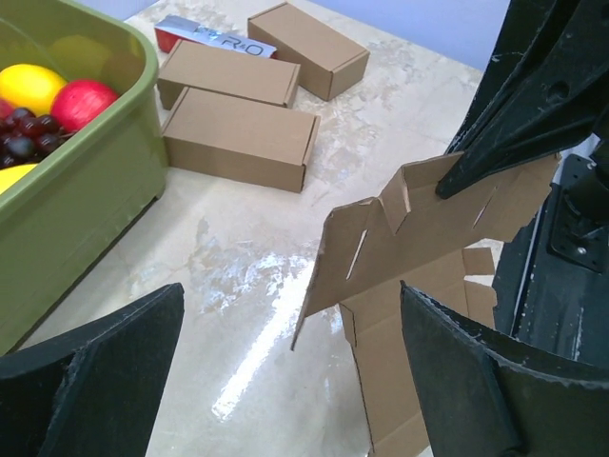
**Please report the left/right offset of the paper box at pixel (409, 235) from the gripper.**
The side offset from the fingertips to the paper box at pixel (409, 235) works out to 69 mm to the right.

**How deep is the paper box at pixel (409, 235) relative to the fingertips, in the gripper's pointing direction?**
The fingertips would draw even with the paper box at pixel (409, 235) after a forward move of 67 mm.

